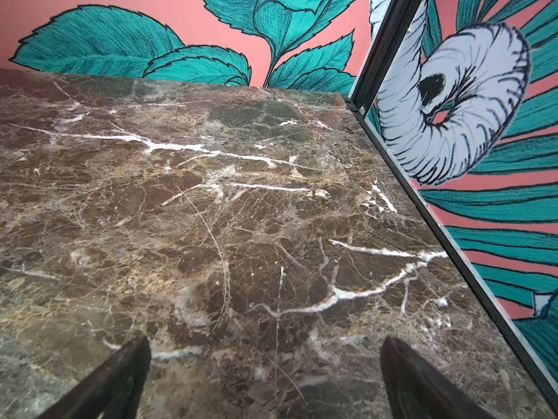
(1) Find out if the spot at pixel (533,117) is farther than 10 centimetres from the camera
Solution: yes
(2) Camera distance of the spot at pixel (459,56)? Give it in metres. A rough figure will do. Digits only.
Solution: 0.32
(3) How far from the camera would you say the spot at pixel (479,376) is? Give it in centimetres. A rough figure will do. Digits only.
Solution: 17
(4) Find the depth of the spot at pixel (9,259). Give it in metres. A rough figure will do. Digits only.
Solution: 0.15
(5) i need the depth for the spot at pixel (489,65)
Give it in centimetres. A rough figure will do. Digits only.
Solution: 29
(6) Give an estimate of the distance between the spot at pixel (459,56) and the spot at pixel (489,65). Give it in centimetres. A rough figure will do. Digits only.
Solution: 4
